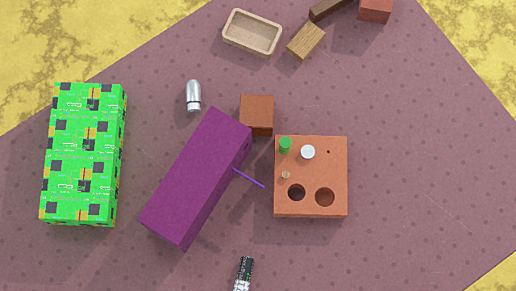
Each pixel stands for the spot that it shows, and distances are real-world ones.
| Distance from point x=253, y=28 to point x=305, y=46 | 0.08 metres |
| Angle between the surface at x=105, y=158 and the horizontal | 0° |
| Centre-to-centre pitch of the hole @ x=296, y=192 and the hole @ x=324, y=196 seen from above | 0.04 metres |
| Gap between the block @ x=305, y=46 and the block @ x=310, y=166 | 0.11 metres |
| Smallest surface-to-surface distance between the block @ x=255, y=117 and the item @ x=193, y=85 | 0.05 metres |
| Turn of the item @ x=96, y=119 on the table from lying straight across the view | 87° |
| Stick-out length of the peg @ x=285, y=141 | 0.04 metres |
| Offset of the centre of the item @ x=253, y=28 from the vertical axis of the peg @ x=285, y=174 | 0.21 metres |
